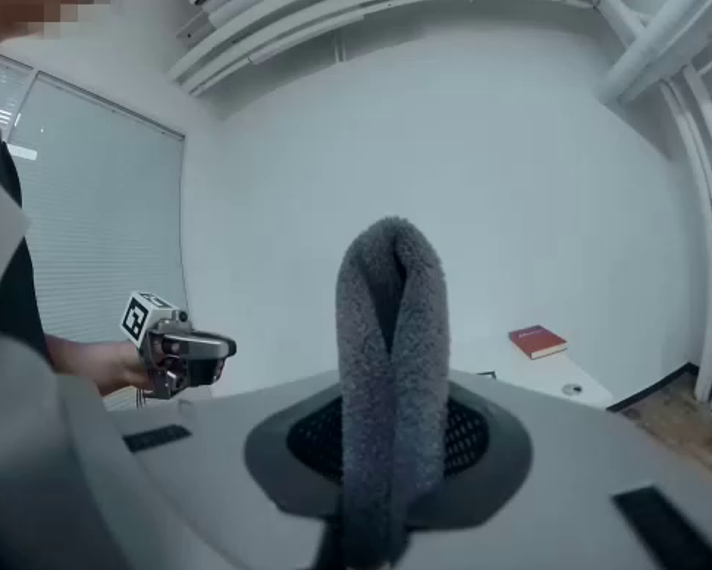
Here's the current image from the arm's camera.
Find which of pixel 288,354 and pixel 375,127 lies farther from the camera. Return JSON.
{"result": "pixel 288,354"}
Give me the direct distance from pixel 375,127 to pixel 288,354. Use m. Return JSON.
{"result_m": 1.446}
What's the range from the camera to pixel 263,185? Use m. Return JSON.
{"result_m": 1.323}
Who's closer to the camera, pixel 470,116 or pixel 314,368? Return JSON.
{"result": "pixel 470,116"}
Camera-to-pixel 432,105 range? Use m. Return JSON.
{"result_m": 0.932}
